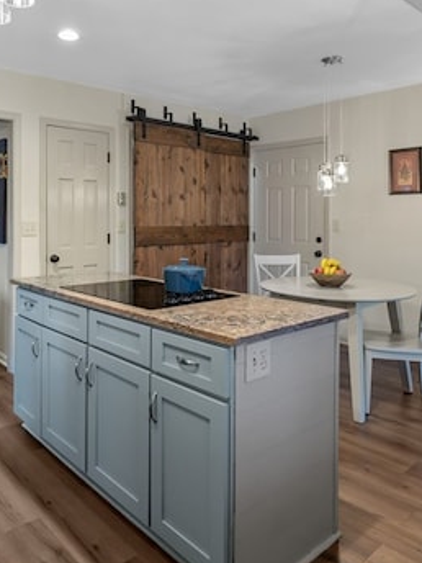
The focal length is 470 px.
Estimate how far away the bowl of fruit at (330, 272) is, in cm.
317.0
